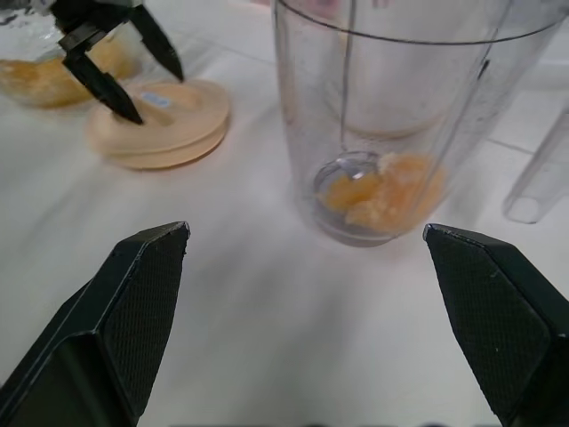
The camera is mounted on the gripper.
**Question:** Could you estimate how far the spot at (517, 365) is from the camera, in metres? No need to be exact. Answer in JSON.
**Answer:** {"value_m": 0.06}

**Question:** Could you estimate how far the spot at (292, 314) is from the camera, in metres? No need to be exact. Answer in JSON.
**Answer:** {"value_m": 0.22}

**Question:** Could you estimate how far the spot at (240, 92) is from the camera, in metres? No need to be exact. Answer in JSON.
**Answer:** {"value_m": 0.37}

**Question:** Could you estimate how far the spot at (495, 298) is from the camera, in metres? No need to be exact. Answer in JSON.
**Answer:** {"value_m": 0.07}

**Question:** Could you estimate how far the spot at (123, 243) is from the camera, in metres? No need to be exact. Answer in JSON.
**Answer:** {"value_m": 0.08}

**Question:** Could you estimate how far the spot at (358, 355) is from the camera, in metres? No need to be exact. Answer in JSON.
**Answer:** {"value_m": 0.20}

